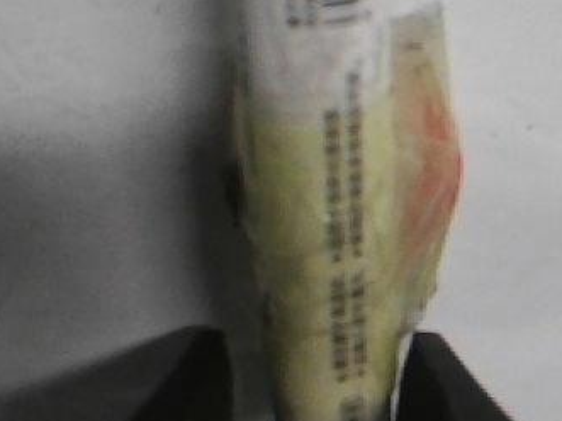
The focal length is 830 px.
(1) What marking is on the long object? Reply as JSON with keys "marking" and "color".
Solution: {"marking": "blurry printed characters in lines", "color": "dark"}
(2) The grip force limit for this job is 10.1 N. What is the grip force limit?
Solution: 10.1 N
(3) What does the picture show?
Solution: A blurry close-up shows a long white and yellowish object with dark printing and a red patch, over a pale grey surface, with dark gripper fingers at the bottom edge.
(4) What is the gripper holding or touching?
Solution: A long, pale object with dark printing appears to be between its fingers, though the blur makes it hard to tell whether it is gripped.
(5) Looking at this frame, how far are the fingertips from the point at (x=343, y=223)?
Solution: Estimated at 39 mm.
